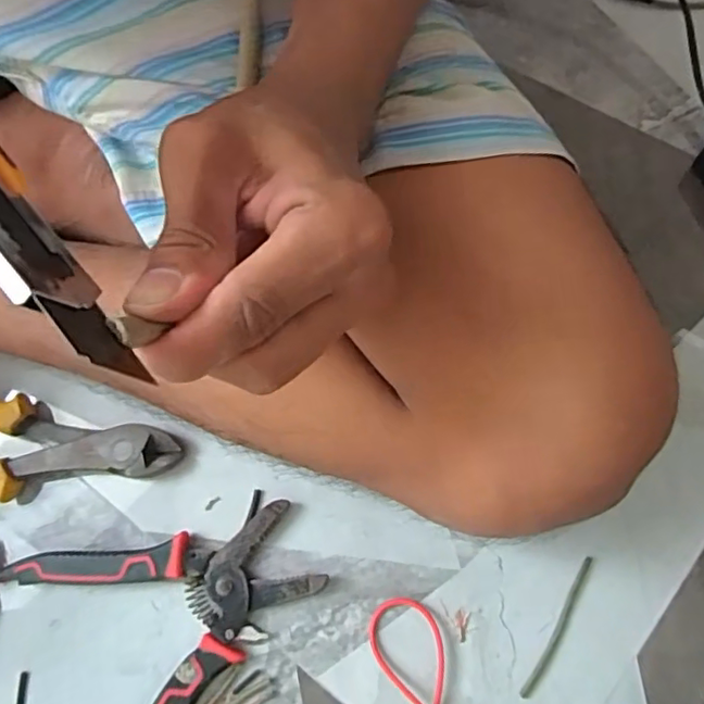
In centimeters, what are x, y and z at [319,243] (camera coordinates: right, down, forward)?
(-0.8, -2.9, 17.7)

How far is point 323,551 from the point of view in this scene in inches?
13.52

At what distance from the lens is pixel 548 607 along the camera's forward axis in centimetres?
32.3

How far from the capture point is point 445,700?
12.25 inches

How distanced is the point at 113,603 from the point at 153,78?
0.264 meters

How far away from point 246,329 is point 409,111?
5.85 inches

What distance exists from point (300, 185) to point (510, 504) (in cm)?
15.1

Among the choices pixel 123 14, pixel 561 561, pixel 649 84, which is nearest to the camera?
pixel 123 14

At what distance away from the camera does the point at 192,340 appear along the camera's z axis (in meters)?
0.166

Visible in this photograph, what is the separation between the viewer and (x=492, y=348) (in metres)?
0.239

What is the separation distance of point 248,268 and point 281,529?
0.211 metres

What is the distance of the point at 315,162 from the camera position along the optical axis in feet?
0.610

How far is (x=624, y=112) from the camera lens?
408 mm

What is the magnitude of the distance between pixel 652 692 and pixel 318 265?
0.286 meters

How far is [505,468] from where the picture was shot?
0.803 feet

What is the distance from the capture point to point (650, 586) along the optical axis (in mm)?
320

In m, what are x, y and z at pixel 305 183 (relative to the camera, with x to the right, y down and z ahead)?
(-0.013, -0.047, 0.183)

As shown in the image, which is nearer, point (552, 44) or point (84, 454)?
point (84, 454)

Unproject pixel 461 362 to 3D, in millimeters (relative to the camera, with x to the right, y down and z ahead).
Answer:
(43, 4, 244)

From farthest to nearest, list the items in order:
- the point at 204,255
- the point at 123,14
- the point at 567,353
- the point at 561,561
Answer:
1. the point at 561,561
2. the point at 123,14
3. the point at 567,353
4. the point at 204,255

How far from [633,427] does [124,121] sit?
262 mm

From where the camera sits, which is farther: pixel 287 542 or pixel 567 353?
pixel 287 542

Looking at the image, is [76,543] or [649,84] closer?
[76,543]
